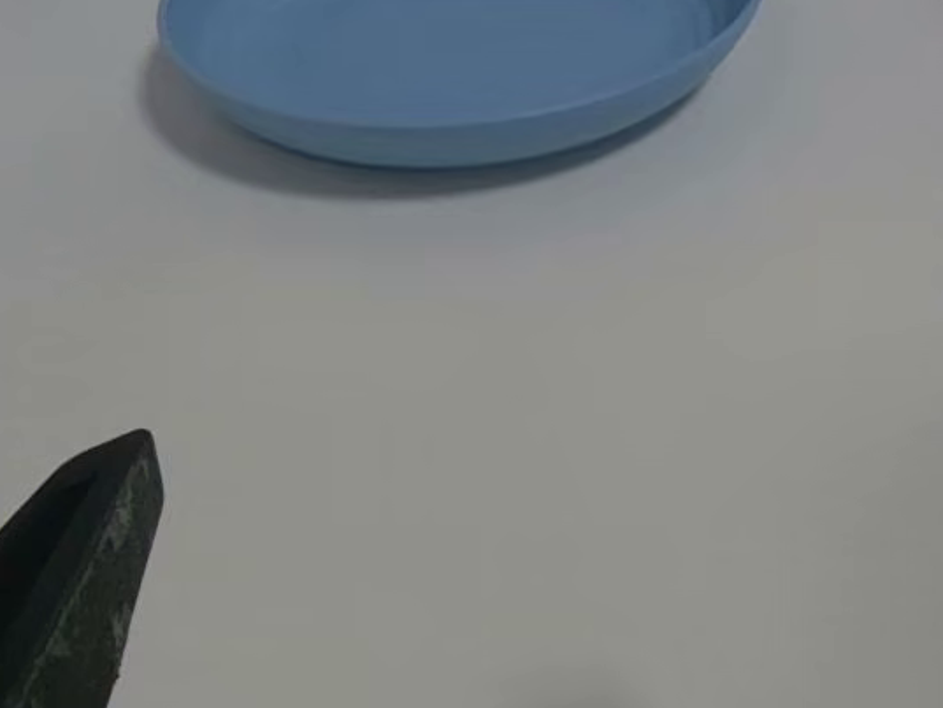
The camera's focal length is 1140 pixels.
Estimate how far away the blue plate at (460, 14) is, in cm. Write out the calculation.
Real span ~ 19.0 cm
Edges: (158, 16), (750, 16)
Apparent span = 750 - 158 = 592 px
Depth = focal length * real span / apparent span = 1140 * 19.0 / 592 = 36.6 cm
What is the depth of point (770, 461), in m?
0.248
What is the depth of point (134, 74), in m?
0.398
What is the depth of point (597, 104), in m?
0.313
